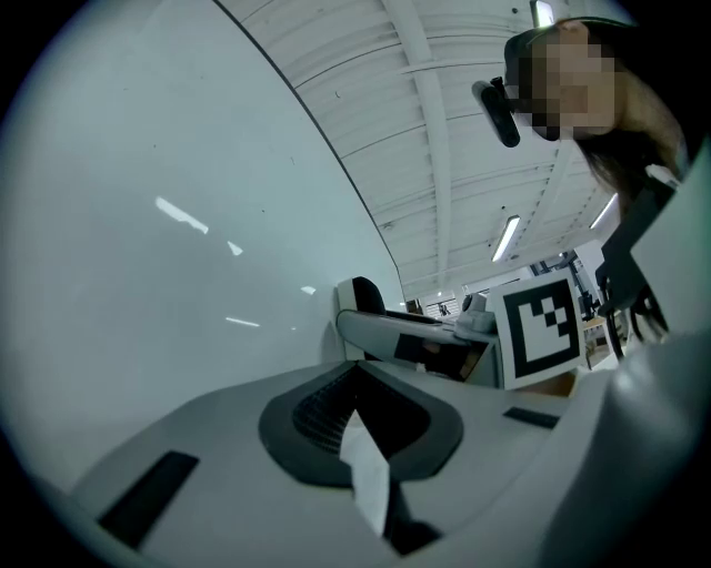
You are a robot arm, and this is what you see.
Of the pair the point at (356, 138) and the point at (261, 354), the one farther out is the point at (356, 138).
Along the camera's viewing axis, the point at (342, 304) is 17.2 cm out.
Measured from the camera, the point at (429, 350) is 10.8 cm away.
The range from the camera to the point at (349, 135) is 116.3 cm.
Depth comparison of the point at (217, 183) and the point at (258, 214): the farther is the point at (258, 214).
